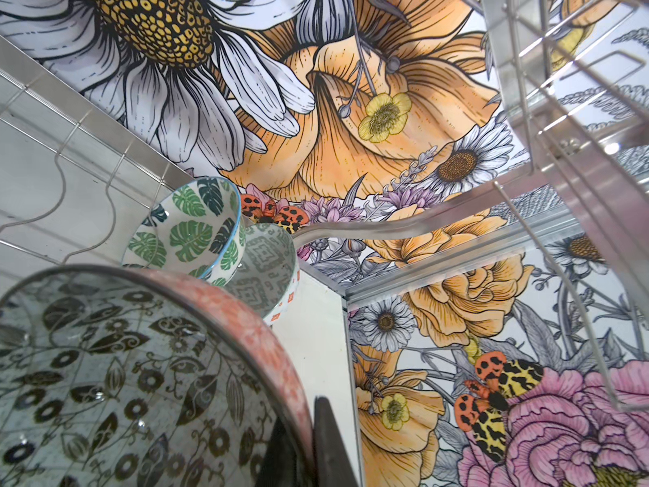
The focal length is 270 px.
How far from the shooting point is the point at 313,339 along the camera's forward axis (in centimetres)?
46.9

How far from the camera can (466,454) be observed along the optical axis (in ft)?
1.458

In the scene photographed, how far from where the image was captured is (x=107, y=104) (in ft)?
0.999

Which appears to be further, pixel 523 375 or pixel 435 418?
pixel 435 418

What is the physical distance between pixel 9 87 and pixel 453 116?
0.433 meters

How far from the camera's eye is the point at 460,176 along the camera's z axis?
0.435 meters

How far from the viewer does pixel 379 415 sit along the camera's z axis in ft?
1.778

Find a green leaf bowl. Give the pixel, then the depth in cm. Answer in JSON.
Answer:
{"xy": [184, 236], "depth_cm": 27.5}

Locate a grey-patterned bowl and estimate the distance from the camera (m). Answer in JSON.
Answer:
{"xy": [265, 270], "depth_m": 0.318}

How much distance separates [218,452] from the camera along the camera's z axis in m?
0.115

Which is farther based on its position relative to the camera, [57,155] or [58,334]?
[57,155]

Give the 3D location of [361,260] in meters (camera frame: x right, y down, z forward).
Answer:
(0.077, 0.038, 0.595)

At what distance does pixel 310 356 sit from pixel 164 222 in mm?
298

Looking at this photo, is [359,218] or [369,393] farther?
[369,393]

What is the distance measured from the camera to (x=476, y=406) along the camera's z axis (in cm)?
46.5

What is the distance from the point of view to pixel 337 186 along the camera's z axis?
0.426m

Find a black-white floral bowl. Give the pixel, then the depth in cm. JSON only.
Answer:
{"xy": [112, 380], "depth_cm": 10.9}

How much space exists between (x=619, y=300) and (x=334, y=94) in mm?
497

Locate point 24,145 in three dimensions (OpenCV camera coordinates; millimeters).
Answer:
(-235, -72, 200)

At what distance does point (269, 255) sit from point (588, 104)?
1.370ft
